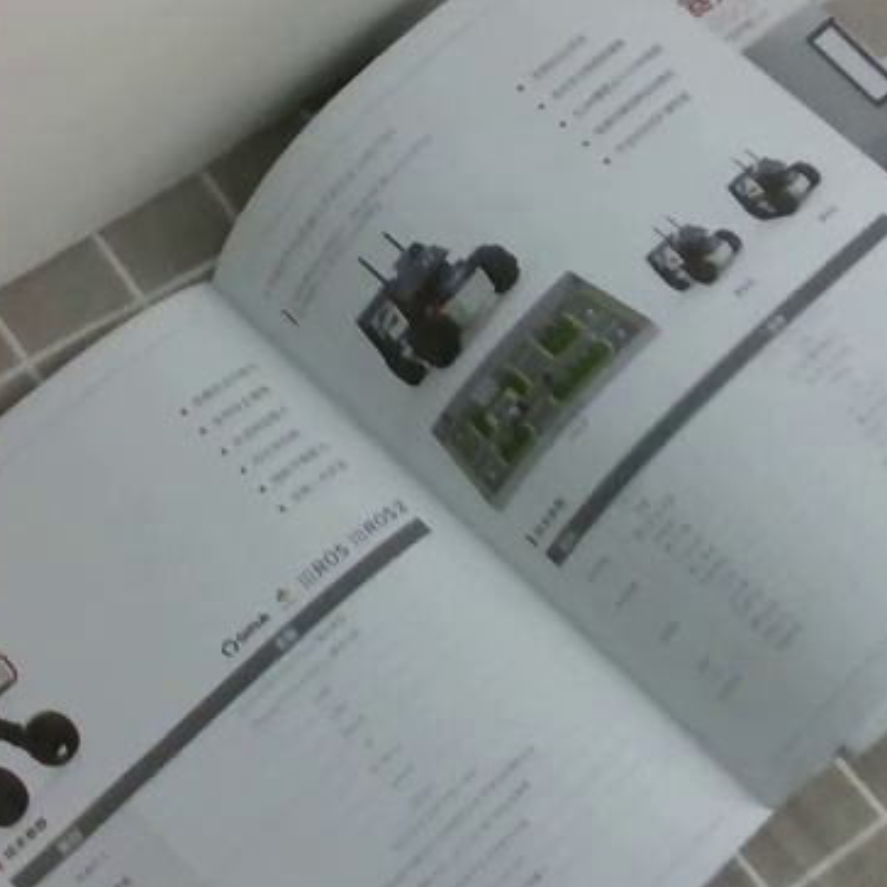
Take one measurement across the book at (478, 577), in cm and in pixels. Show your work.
True span ≈ 29.6 cm
Opposite edges: (209, 285), (733, 854)
Apparent span = √((733 - 209)² + (854 - 285)²) = 774 px
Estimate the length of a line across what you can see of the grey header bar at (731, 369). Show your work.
True span ≈ 17.9 cm
Opposite edges: (546, 556), (884, 215)
Apparent span = √((884 - 546)² + (556 - 215)²) = 480 px
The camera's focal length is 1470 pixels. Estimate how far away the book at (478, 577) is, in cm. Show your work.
Distance = focal length × true span / apparent span = 1470 × 29.6 / 774 = 56.2 cm
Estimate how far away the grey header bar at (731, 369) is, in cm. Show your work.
Distance = focal length × true span / apparent span = 1470 × 17.9 / 480 = 54.8 cm
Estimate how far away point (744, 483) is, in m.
0.511
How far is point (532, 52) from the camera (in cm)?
57.1
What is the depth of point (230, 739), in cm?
50.8
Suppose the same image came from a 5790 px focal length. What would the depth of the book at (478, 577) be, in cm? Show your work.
Distance = focal length × true span / apparent span = 5790 × 29.6 / 774 = 221.4 cm
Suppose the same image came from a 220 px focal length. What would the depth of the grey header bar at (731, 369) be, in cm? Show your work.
Distance = focal length × true span / apparent span = 220 × 17.9 / 480 = 8.2 cm
